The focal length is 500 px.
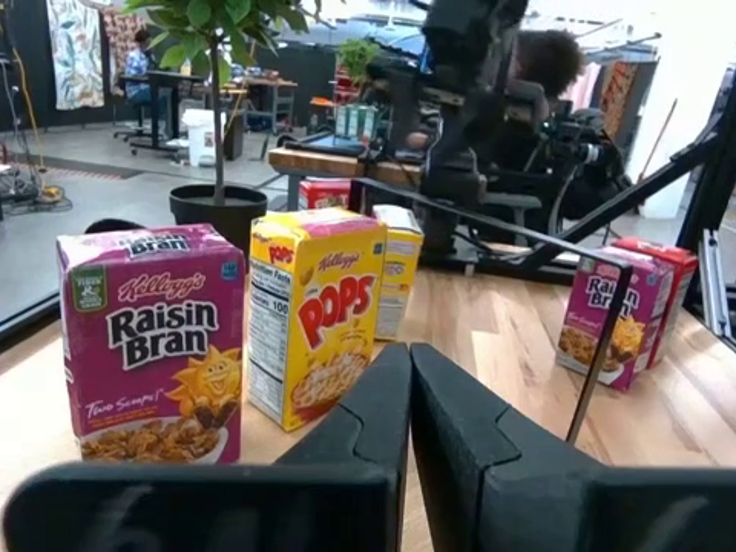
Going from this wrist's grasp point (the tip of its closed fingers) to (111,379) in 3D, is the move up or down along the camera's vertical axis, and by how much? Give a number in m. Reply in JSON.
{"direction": "down", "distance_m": 0.026}

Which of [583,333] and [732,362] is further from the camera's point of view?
[732,362]

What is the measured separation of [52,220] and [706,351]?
4.013 metres

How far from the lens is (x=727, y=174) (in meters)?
0.682

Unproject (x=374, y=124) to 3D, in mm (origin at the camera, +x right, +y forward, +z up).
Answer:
(28, 2000, 607)

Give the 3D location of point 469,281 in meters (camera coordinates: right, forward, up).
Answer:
(0.153, 0.744, -0.008)

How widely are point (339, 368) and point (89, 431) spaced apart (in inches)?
5.91

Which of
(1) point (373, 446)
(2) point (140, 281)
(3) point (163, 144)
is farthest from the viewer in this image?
(3) point (163, 144)

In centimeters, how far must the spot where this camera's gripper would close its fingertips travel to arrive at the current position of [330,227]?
18.4

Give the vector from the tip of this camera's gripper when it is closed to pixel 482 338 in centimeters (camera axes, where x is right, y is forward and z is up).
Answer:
(12.1, 46.1, -5.1)

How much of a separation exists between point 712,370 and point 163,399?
0.582 metres

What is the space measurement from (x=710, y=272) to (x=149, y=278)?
2.466 feet

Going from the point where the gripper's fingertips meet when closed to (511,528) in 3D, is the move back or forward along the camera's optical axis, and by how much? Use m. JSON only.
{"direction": "back", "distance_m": 0.058}

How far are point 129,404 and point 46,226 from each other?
3863 millimetres

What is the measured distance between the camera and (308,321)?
0.954 ft

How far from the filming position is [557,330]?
2.008 feet

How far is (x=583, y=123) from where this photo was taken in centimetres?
181.6

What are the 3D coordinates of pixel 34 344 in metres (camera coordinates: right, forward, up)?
(-0.304, 0.448, -0.062)

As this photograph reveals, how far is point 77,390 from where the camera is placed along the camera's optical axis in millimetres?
213

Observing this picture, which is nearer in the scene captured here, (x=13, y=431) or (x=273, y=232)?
(x=273, y=232)

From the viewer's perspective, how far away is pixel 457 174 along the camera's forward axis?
69.8cm

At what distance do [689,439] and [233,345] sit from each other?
1.319 feet

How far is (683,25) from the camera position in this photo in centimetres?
442.7

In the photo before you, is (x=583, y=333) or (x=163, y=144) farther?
(x=163, y=144)

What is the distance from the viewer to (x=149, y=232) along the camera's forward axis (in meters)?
0.233

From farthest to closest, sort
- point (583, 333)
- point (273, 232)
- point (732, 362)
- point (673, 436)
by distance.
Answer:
1. point (732, 362)
2. point (583, 333)
3. point (673, 436)
4. point (273, 232)

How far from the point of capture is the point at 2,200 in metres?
3.624
